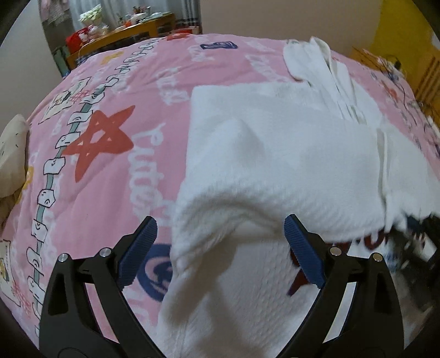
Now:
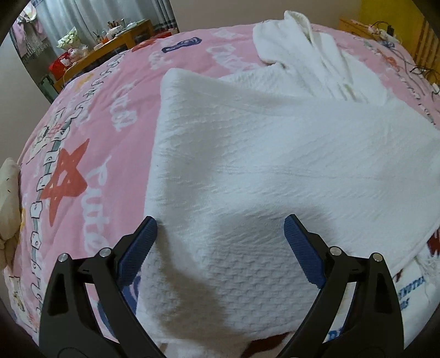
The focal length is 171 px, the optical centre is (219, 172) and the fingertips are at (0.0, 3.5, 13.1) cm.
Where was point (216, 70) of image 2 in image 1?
[255, 75]
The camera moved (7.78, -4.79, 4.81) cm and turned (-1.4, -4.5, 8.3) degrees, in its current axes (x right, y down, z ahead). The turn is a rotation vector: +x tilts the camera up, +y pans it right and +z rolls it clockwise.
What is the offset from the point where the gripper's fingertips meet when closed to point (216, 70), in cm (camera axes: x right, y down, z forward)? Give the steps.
Same point in image 1: (255, 75)
Lens distortion: too large to triangulate
Depth by eye ≈ 26.1 cm
Right of the camera ≈ -0.5 cm
Down from the camera ≈ -17.9 cm
From the fingertips = (right, down, depth) - fingertips = (-0.5, -17.9, 26.1) - (0.0, 3.5, 13.1) = (-0.5, -21.4, 13.0) cm
Is that point where the fingertips would close? no
